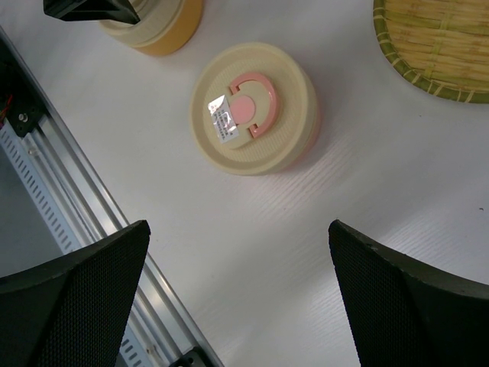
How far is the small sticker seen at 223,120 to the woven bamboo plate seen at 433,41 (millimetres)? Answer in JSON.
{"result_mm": 191}
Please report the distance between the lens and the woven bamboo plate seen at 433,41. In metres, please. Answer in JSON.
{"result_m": 0.252}
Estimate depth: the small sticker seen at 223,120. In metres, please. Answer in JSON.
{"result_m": 0.267}
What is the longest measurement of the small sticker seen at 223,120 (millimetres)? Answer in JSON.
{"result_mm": 39}
